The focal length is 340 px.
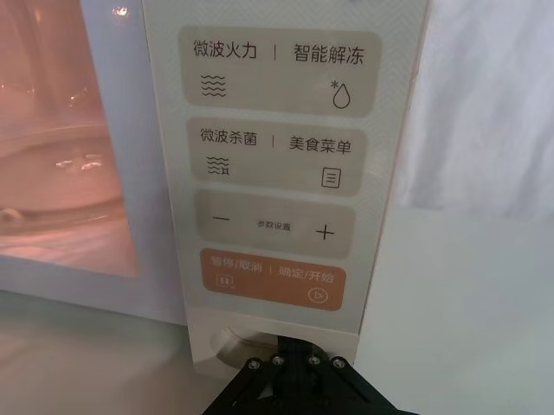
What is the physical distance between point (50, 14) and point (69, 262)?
354 mm

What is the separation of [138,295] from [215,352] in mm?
62

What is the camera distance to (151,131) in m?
0.117

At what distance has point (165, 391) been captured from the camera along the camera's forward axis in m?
0.184

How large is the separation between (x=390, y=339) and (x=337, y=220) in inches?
5.56

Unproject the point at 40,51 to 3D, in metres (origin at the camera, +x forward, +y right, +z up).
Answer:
(0.408, -0.285, 0.191)

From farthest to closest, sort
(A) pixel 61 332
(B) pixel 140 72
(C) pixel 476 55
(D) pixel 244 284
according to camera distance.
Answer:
(C) pixel 476 55 → (A) pixel 61 332 → (D) pixel 244 284 → (B) pixel 140 72

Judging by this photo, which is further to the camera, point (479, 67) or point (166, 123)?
point (479, 67)

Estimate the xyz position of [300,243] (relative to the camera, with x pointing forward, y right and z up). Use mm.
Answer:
(124, 9, -12)

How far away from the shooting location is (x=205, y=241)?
0.438 ft

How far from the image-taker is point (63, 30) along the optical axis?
405 millimetres

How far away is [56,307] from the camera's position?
232 millimetres

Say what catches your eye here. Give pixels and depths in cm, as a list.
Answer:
- button [232,341]: 16.0 cm
- panel [277,173]: 11.3 cm

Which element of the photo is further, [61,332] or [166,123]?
[61,332]

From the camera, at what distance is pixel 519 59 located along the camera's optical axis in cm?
34.7

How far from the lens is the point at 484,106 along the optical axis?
374 millimetres

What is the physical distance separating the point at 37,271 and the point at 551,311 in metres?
0.350

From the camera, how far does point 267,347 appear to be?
160 millimetres
